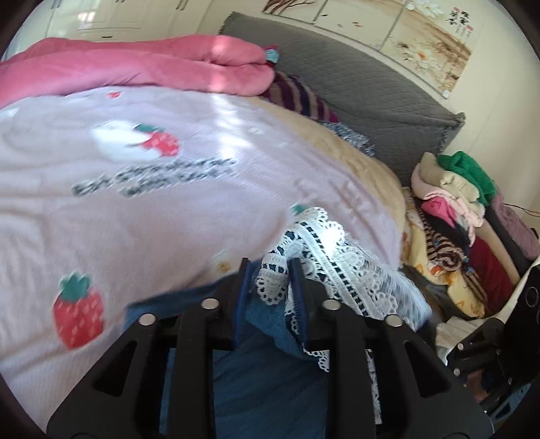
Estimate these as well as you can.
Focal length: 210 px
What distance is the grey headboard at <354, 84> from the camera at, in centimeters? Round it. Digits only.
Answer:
106
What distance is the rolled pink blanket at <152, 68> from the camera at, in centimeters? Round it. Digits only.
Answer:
41
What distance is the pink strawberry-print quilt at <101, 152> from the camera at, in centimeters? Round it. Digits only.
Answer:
21
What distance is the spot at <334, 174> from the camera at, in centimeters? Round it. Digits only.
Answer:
46
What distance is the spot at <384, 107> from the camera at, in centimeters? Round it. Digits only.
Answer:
100
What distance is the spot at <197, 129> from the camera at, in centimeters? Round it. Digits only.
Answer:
37
